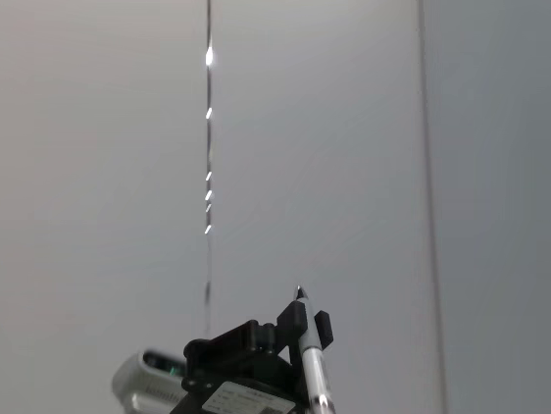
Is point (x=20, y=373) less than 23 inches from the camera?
Nope.

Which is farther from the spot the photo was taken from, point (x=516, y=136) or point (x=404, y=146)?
Point (x=404, y=146).

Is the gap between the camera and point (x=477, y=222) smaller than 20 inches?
Nope.

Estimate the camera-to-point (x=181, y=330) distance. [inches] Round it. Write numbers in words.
Thirty-three inches.

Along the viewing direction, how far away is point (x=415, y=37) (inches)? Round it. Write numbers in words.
Thirty-eight inches.

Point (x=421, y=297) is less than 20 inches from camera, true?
Nope.

